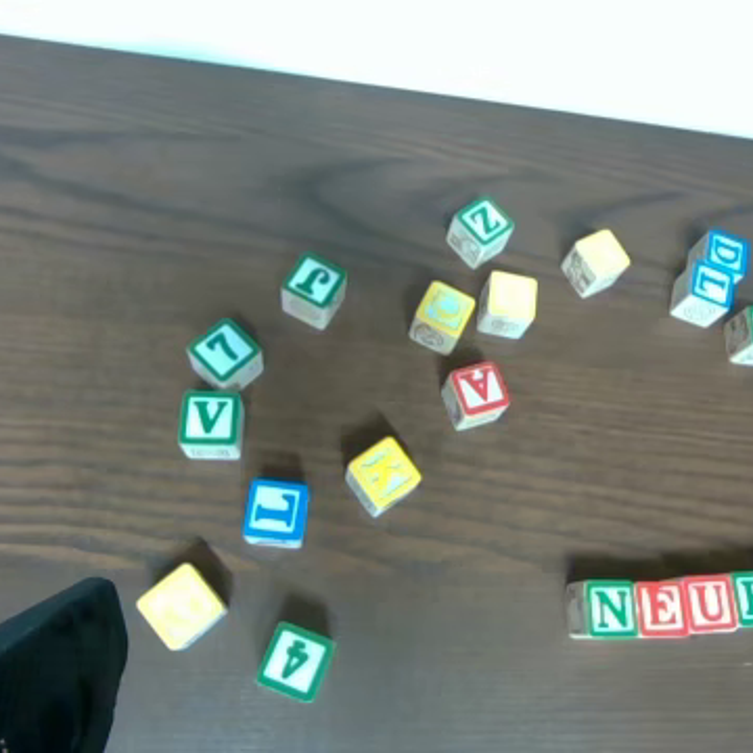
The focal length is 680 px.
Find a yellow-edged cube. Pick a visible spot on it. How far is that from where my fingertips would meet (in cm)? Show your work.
Where the fingertips would meet: pixel (439, 617), depth ~ 9.5 cm
Yellow-edged cube: pixel (444, 312), depth ~ 41.6 cm
Ahead = object depth - fingertip depth = 41.6 - 9.5 = 32.1 cm
Right of the fingertips ~ 0.0 cm
Down from the fingertips ~ -7.3 cm
Straight-line distance = sqrt(ahead**2 + right**2 + down**2) = sqrt(32.1**2 + 0.0**2 + (-7.3)**2) = 32.9 cm
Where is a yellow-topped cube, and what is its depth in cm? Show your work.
Pixel: (183, 607)
Opposite edges: (161, 582), (202, 633)
Apparent span = sqrt((202 - 161)**2 + (633 - 582)**2) = 65 px
Physical span ~ 3.2 cm
Depth = focal length * physical span / apparent span = 680 * 3.2 / 65 = 33.5 cm
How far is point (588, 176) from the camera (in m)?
0.515
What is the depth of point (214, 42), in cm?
47.5
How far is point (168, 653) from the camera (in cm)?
34.8
